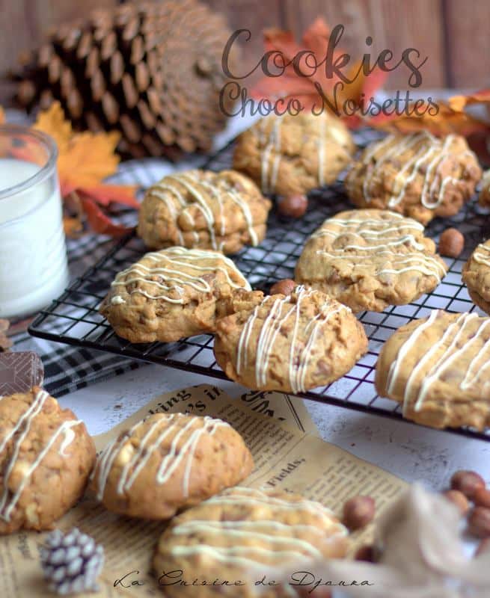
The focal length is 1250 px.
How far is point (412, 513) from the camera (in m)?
0.539
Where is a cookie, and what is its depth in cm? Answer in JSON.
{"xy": [170, 464], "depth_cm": 59.8}
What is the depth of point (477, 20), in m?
1.059
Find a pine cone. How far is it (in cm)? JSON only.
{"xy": [71, 562], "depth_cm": 56.9}
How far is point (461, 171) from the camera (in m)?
0.787
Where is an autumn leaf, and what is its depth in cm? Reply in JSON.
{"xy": [312, 75], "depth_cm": 86.0}
